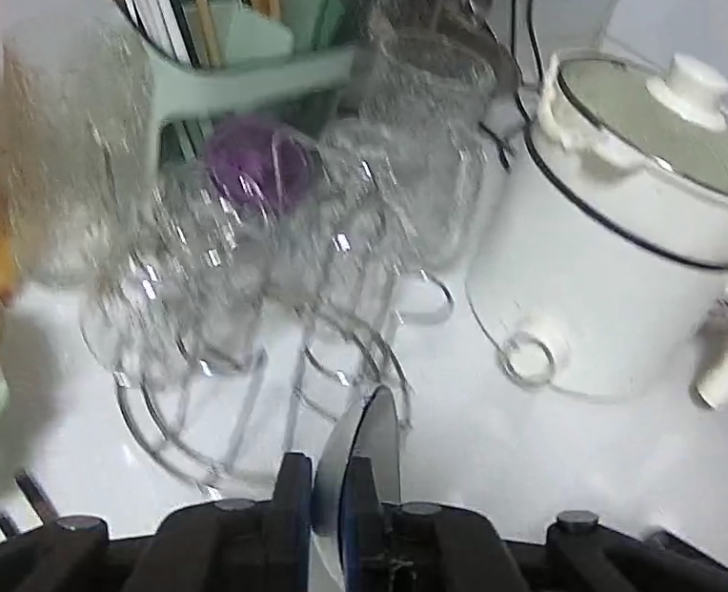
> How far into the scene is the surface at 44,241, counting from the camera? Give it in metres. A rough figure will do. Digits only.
0.40
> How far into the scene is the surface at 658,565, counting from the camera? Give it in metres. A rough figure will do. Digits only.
0.08
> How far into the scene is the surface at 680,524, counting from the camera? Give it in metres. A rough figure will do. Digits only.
0.41
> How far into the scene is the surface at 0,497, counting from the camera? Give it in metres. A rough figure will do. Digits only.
0.31
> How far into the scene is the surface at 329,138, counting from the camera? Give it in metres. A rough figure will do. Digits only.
0.38
